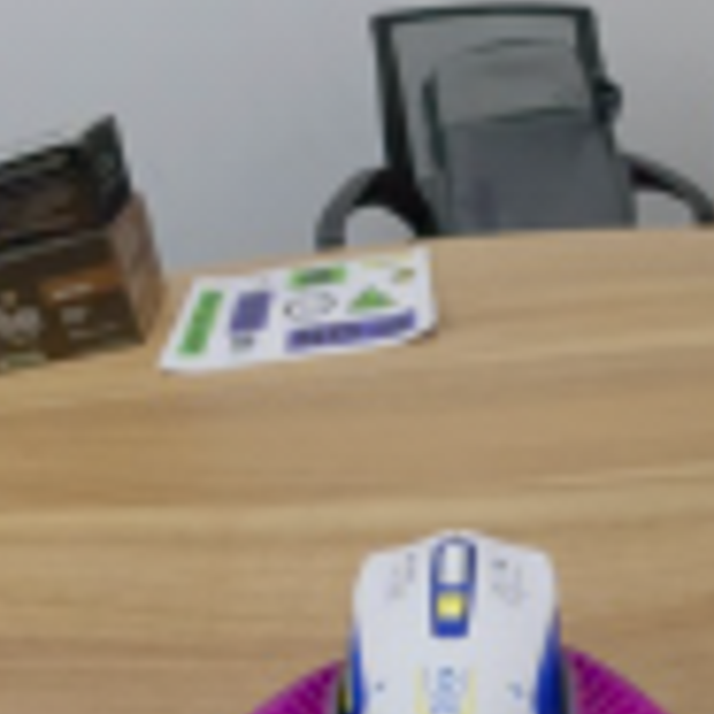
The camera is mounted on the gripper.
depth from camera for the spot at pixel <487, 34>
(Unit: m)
Approx. 1.145 m
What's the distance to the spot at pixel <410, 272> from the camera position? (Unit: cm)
Approx. 53.2 cm
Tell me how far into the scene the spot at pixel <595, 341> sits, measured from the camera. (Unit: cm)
Approx. 42.7 cm
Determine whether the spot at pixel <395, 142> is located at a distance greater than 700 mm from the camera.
Yes
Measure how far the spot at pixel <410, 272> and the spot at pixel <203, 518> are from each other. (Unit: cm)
Approx. 27.1 cm
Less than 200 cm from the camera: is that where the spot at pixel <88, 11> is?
Yes
